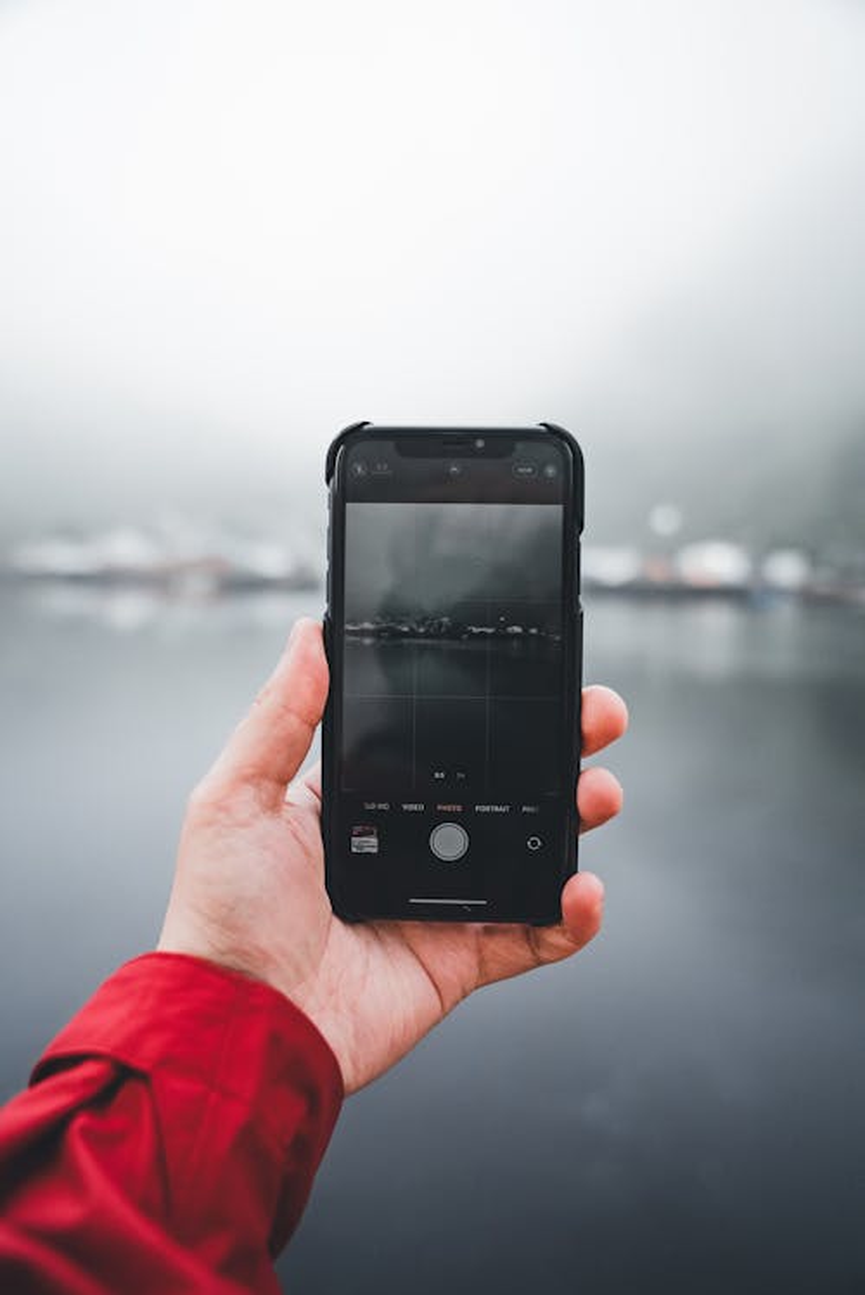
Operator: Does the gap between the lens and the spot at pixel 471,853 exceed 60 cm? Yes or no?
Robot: No
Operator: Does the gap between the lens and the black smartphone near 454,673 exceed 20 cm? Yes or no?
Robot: Yes
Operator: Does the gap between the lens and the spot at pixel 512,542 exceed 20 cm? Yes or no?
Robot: Yes
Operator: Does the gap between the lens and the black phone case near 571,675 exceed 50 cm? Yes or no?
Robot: No
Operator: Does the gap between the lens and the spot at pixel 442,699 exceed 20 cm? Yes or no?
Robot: Yes
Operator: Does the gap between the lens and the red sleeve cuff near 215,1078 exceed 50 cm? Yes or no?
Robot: No
